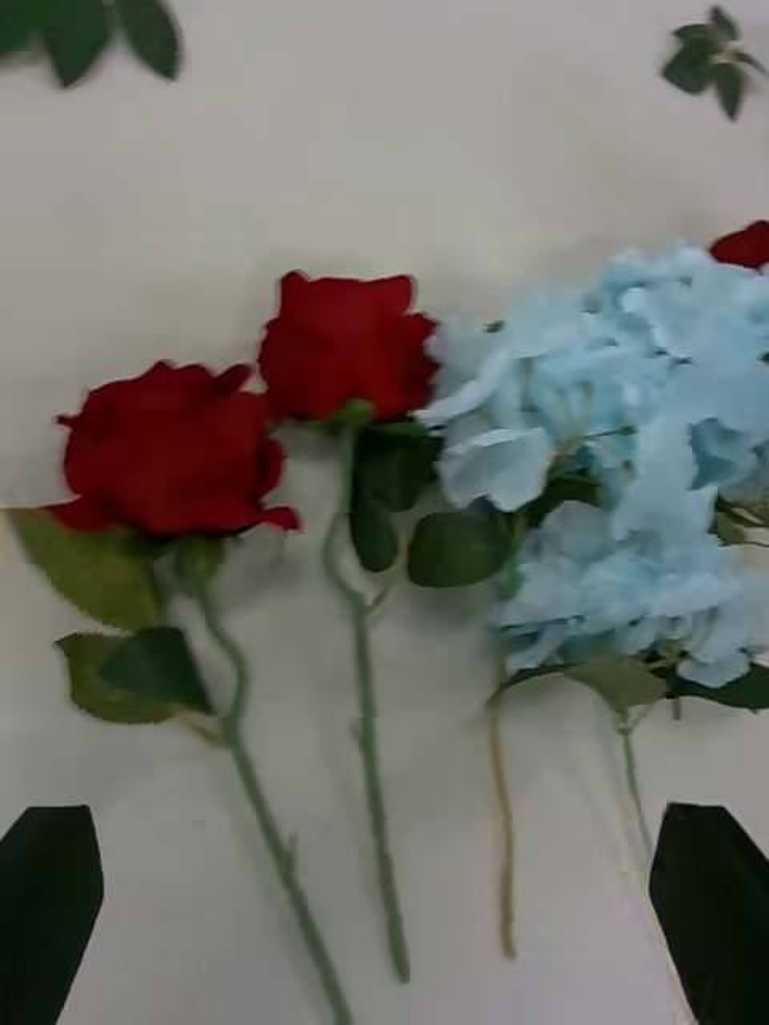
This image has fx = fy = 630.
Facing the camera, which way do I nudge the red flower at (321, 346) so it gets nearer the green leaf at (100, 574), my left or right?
Right.
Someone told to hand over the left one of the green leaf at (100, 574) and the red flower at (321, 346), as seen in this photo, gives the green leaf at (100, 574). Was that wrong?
No.
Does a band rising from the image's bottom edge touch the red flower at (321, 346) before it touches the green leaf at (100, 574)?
No.
